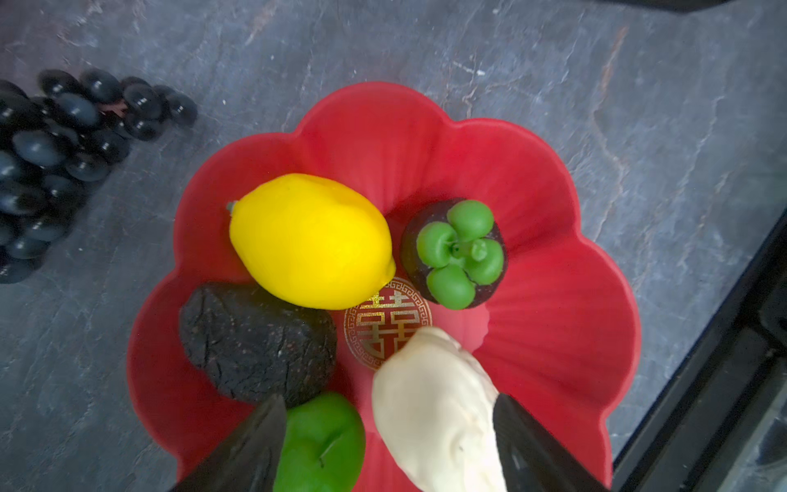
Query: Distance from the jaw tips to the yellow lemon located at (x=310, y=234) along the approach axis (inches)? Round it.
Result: About 2 inches.
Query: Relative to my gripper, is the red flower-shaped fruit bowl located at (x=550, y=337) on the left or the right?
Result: Right.
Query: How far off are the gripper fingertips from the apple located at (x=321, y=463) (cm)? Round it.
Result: About 6 centimetres.
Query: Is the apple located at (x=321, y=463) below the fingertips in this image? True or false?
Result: True.
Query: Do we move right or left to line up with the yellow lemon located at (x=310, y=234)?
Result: Left.
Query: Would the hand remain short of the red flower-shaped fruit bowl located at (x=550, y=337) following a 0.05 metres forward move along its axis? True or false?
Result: True.
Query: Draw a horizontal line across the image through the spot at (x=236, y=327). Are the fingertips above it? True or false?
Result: False.
